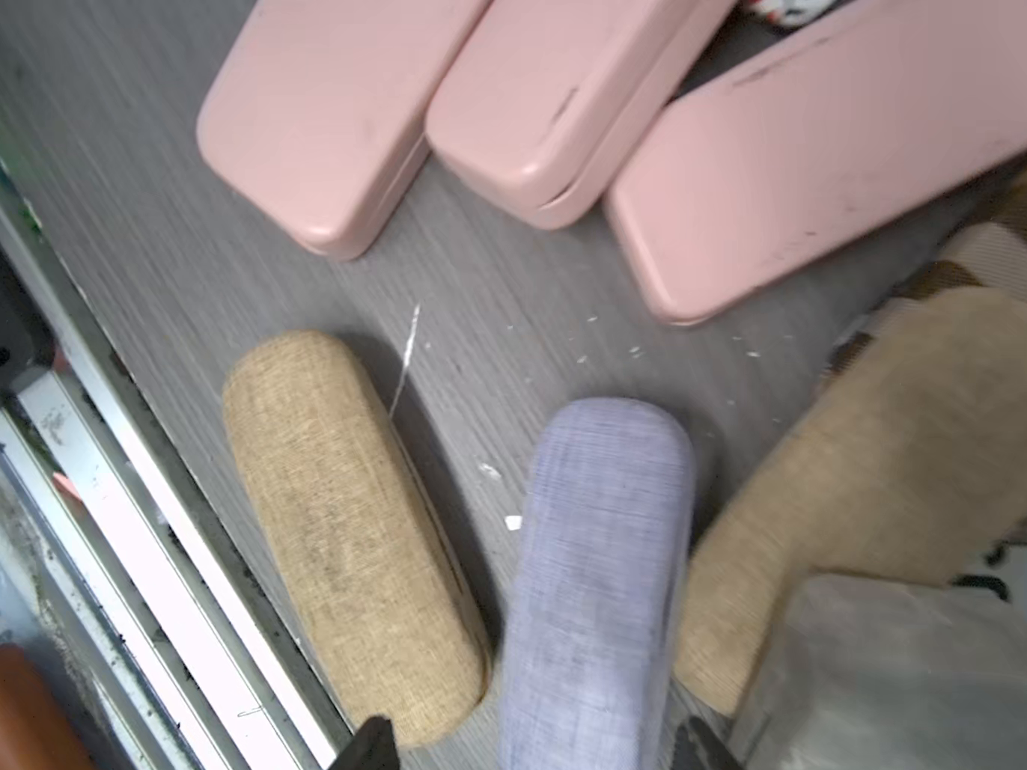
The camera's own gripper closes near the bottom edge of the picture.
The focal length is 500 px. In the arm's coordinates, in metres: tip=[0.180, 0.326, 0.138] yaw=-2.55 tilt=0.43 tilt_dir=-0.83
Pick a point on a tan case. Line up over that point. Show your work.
Tan case: at (348, 529)
Going straight down, the gripper lands at: (570, 594)
Error right in the picture ≈ -0.084 m
Error up in the picture ≈ 0.019 m
Picture right, in the arm's axes = (cos(yaw), sin(yaw)) = (cos(-2.55), sin(-2.55)) = (-0.830, -0.558)
Picture up, in the arm's axes = (-sin(yaw), cos(yaw)) = (0.558, -0.830)
Move = error right × picture right + error up × picture up = -0.084 × (-0.830, -0.558) + 0.019 × (0.558, -0.830) = (0.080, 0.031) m
Target = tip + move = (0.180, 0.326) + (0.080, 0.031) = (0.260, 0.357) m
Length of the move = √(0.080² + 0.031²) = 0.086 m
Already lined up (within 0.02 m)? 0.086 ≥ 0.02, so no
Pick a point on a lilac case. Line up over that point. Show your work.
Lilac case: at (598, 606)
Going straight down, the gripper lands at: (570, 594)
Error right in the picture ≈ 0.010 m
Error up in the picture ≈ -0.003 m
Picture right, in the arm's axes = (cos(yaw), sin(yaw)) = (cos(-2.55), sin(-2.55)) = (-0.830, -0.558)
Picture up, in the arm's axes = (-sin(yaw), cos(yaw)) = (0.558, -0.830)
Move = error right × picture right + error up × picture up = 0.010 × (-0.830, -0.558) + (-0.003) × (0.558, -0.830) = (-0.010, -0.003) m
Target = tip + move = (0.180, 0.326) + (-0.010, -0.003) = (0.170, 0.323) m
Length of the move = √((-0.010)² + (-0.003)²) = 0.010 m
Already lined up (within 0.02 m)? 0.010 < 0.02, so yes
